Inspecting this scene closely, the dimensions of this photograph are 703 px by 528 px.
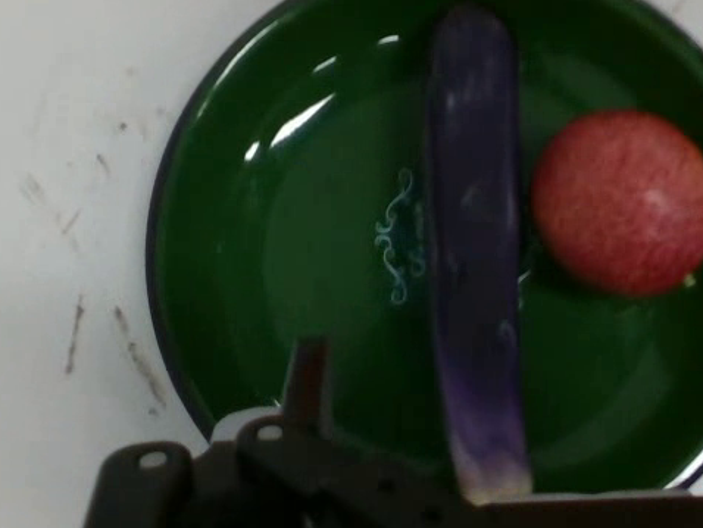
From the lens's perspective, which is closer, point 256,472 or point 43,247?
point 256,472

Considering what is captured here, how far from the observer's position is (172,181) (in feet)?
1.090

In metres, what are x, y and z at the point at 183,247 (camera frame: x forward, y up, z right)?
(0.335, 0.006, -0.063)

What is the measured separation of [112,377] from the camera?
1.143 feet

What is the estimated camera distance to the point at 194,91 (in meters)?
0.342

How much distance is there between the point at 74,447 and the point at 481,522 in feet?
0.892

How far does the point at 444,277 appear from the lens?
302 millimetres

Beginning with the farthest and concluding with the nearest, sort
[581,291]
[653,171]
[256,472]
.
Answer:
[581,291] > [653,171] > [256,472]

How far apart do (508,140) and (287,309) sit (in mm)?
106

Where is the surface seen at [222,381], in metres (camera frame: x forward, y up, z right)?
(0.328, -0.043, -0.047)

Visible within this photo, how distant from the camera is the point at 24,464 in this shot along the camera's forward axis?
13.67 inches

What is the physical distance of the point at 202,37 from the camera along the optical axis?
1.220 ft

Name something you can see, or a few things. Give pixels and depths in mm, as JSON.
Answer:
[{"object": "eggplant", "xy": [474, 253], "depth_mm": 301}, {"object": "green plate", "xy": [275, 222], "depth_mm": 351}]

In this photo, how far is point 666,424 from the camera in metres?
0.318

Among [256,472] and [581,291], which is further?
[581,291]

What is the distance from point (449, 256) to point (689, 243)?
0.080m

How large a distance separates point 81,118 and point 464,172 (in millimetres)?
165

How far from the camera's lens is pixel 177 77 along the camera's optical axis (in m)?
0.369
